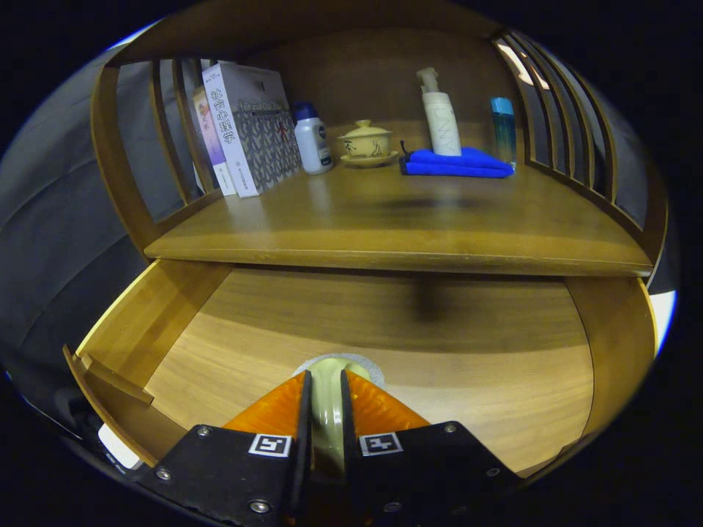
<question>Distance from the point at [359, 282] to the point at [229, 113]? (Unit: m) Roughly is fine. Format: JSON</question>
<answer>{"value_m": 0.29}</answer>
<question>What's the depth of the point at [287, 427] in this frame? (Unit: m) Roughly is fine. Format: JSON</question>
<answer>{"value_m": 0.08}</answer>
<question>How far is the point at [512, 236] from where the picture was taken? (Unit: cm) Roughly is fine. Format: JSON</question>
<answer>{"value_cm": 13}</answer>
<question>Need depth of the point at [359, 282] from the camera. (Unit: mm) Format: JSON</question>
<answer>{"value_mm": 281}</answer>
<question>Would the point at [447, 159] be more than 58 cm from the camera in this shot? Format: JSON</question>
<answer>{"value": false}</answer>
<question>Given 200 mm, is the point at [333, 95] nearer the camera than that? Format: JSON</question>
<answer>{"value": false}</answer>
